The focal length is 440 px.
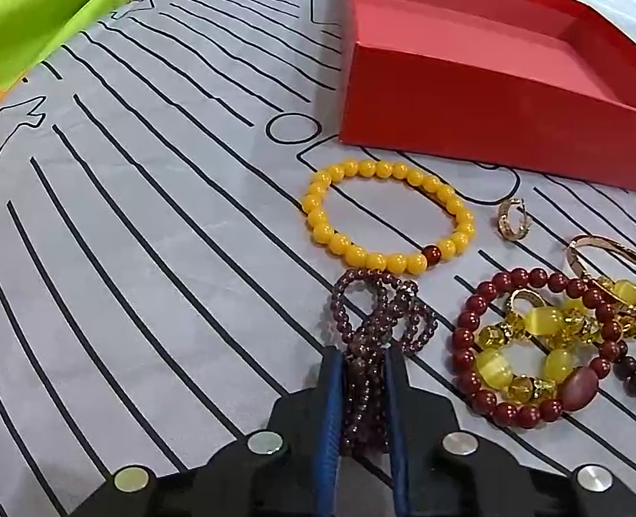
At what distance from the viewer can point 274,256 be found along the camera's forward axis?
0.15m

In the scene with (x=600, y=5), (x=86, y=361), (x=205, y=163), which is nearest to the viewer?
(x=86, y=361)

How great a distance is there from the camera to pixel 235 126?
0.641ft

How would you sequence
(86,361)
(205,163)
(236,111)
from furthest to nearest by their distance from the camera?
(236,111)
(205,163)
(86,361)

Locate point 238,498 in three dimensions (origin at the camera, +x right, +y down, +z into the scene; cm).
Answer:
(-1.3, 3.8, 6.1)

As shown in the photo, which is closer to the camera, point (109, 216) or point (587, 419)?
point (587, 419)

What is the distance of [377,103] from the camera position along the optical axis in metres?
0.17

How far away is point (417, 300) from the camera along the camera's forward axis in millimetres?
147

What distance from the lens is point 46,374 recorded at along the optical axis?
4.52 inches

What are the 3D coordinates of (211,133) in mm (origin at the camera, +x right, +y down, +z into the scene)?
(-49, -56, 190)

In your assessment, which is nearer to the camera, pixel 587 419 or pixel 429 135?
pixel 587 419

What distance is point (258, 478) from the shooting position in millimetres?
68

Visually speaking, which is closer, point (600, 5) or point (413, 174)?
point (413, 174)

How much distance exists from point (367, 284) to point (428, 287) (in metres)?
0.02

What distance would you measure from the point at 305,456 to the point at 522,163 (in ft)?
0.58

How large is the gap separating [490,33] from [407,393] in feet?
1.10

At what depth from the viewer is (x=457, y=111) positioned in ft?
0.57

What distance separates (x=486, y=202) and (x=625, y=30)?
0.52 m

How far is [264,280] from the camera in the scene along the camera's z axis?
14.6 cm

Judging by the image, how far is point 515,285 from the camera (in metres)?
0.15

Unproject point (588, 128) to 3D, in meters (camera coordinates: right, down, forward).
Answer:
(0.125, -0.061, 0.170)

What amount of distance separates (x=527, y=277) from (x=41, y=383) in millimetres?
170

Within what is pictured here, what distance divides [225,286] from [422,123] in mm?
109
